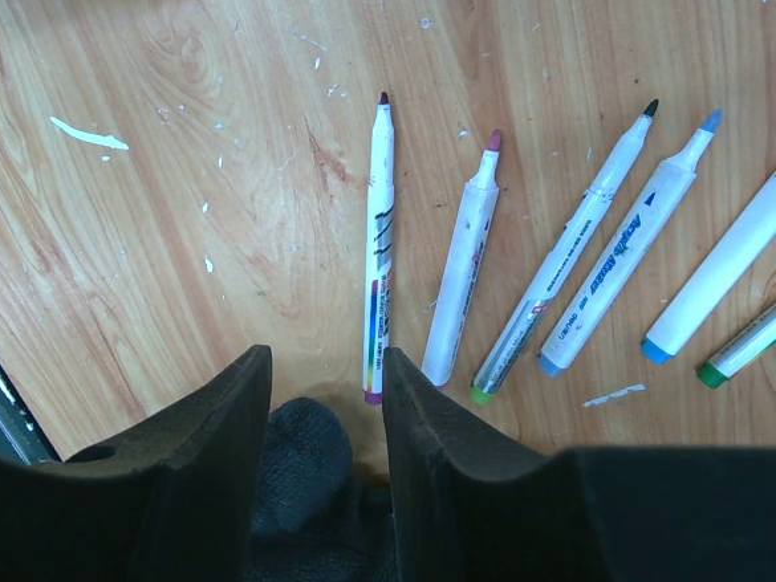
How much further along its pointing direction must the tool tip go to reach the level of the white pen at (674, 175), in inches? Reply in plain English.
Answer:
In the gripper's forward direction, the gap from the tips to the white pen at (674, 175) measures 2.5 inches.
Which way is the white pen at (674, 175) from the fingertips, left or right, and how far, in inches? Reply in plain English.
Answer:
The lateral shift required before the jaws line up with the white pen at (674, 175) is 4.7 inches right.
